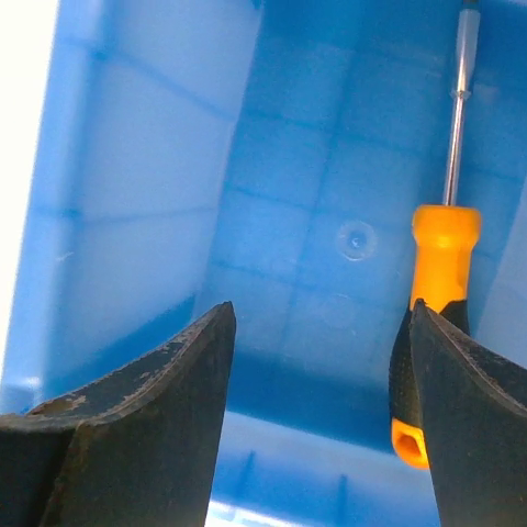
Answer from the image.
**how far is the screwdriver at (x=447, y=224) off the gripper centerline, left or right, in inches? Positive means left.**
-1.8

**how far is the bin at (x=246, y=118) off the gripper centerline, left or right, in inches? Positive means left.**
1.3

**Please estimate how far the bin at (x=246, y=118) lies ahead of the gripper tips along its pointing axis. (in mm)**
94

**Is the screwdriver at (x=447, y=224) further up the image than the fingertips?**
yes

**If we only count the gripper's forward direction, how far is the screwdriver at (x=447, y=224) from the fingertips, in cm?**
4.1

